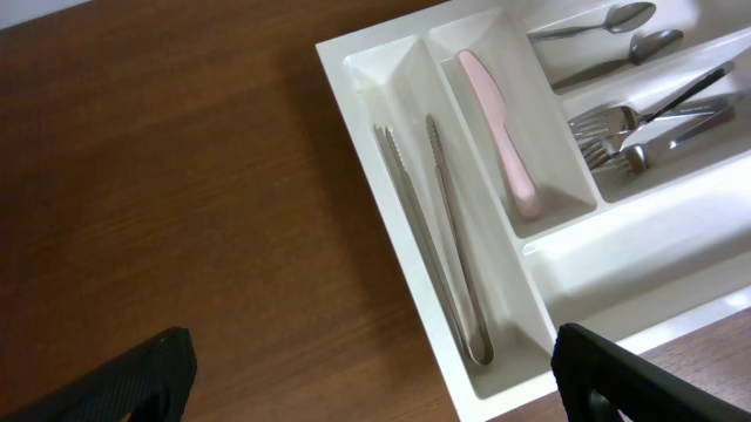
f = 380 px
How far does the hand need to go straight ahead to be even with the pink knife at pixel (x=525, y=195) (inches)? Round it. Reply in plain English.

To be level with the pink knife at pixel (x=525, y=195), the gripper must still advance 10 in.

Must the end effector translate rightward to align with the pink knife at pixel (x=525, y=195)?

yes

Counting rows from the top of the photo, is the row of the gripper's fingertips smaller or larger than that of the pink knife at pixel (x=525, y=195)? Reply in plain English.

The row number is larger for the gripper's fingertips.

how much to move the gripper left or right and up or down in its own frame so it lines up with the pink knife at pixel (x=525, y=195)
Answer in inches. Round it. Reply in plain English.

The alignment correction needed for the pink knife at pixel (x=525, y=195) in the gripper frame is 5 in to the right and 3 in down.

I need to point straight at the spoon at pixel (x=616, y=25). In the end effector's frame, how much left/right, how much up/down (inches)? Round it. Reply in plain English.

Aligning the claw with the spoon at pixel (x=616, y=25) in the end effector's frame takes 10 in to the right and 3 in up.

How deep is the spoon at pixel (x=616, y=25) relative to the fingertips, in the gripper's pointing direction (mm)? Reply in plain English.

Along where the gripper points, the separation between its tips and the spoon at pixel (x=616, y=25) is 362 mm.

